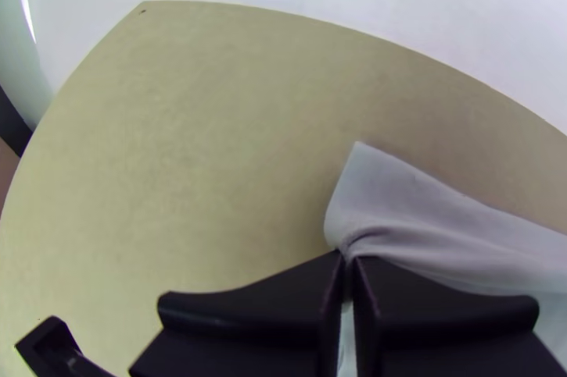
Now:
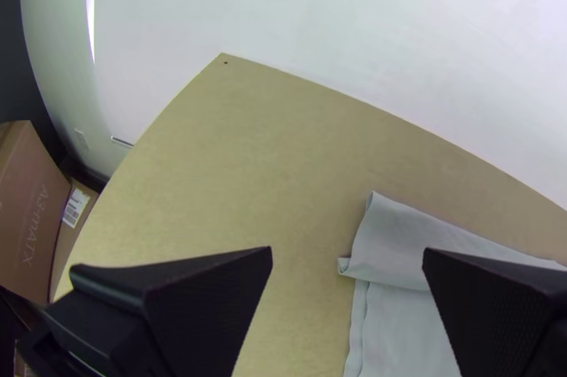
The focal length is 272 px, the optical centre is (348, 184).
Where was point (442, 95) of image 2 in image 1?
[458, 9]
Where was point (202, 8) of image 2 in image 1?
out of view
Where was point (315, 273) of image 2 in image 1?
hidden
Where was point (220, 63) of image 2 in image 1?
[138, 13]
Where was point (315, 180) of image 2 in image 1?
[246, 157]
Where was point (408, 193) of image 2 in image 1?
[417, 160]
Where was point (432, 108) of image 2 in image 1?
[445, 29]
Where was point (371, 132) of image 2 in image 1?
[352, 65]
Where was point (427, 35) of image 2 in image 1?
out of view
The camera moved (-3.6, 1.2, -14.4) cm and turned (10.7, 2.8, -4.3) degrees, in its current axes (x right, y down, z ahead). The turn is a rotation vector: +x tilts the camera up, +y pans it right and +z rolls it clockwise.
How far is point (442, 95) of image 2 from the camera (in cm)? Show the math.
Match in image 1: (458, 9)
Lens distortion: too large to triangulate
Depth by eye ≈ 40.6 cm
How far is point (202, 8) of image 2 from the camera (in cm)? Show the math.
Match in image 1: out of view, so can't triangulate
Depth by eye ≈ 31.3 cm
